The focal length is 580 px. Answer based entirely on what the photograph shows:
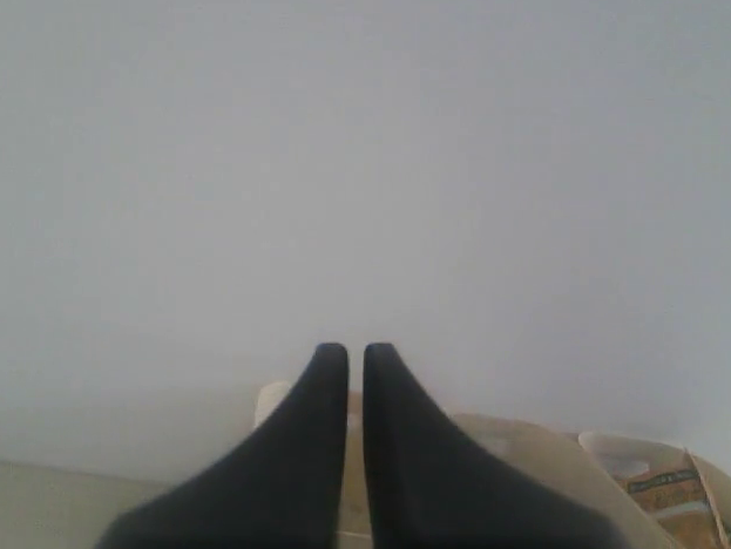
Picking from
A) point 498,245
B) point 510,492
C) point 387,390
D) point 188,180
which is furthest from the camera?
point 498,245

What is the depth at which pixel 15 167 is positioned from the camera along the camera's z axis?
536 mm

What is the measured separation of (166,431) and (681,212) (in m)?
0.578

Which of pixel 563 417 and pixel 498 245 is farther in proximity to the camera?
pixel 563 417

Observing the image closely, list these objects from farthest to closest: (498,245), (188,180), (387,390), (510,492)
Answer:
(498,245) > (188,180) > (387,390) > (510,492)

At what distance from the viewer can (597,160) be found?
0.556m

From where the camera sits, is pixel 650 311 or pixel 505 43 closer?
pixel 505 43

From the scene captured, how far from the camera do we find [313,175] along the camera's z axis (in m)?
0.555

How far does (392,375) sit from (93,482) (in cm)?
64.6

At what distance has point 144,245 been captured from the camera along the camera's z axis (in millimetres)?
578

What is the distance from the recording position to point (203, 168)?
0.548m

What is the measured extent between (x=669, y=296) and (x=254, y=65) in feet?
1.578

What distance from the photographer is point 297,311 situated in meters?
0.616

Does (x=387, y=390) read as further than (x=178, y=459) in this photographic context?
No

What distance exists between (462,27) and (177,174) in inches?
11.63

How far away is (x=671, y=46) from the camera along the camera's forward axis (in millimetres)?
523

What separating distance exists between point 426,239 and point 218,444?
1.044 ft

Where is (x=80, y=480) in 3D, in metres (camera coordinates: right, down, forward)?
(-0.305, 0.220, 0.633)

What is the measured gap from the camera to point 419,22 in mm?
501

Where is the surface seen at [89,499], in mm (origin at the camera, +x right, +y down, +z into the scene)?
(-286, 233, 614)

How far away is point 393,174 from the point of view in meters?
0.556

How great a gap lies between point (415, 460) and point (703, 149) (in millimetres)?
601

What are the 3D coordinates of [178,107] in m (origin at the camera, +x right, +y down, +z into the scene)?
(-0.170, -0.153, 0.523)
